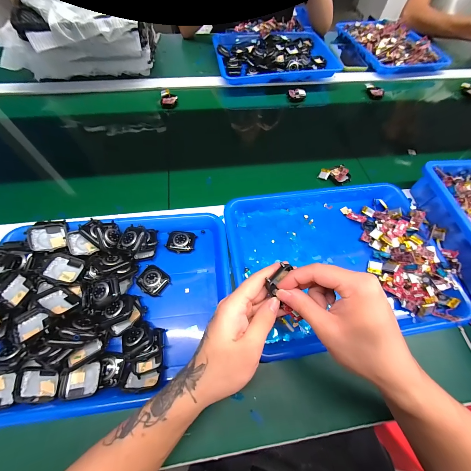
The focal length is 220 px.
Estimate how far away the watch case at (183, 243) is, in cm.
35.8
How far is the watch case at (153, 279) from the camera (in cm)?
32.5
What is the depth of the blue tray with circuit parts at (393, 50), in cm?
69.1
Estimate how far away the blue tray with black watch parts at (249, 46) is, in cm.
65.4
